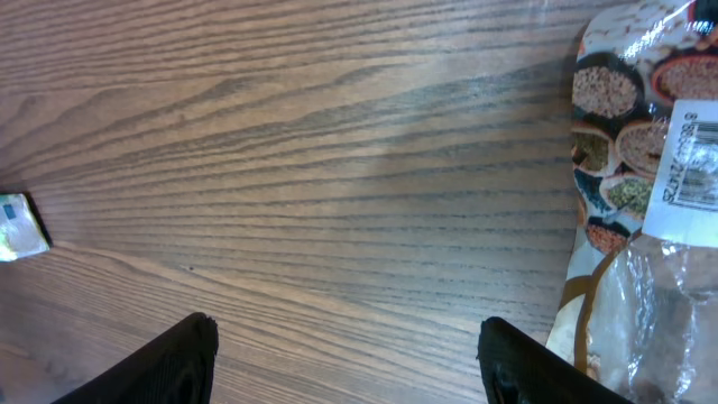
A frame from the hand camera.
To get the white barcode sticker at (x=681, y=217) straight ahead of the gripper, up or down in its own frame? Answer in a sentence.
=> The gripper should go up.
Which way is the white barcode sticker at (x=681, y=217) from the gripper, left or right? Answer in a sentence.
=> It's right for the white barcode sticker.
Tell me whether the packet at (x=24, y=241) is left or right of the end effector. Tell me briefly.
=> Left, that's it.
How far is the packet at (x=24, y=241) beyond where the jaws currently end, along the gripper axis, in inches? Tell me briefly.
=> Approximately 7.2 inches.
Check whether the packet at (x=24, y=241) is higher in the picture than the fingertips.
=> Yes.
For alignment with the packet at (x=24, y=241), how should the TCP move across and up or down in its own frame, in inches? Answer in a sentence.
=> Move 10.9 inches left and 3.3 inches down.
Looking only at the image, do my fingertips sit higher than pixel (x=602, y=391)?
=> Yes.
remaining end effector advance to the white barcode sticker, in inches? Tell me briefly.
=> 0.7 inches or so.
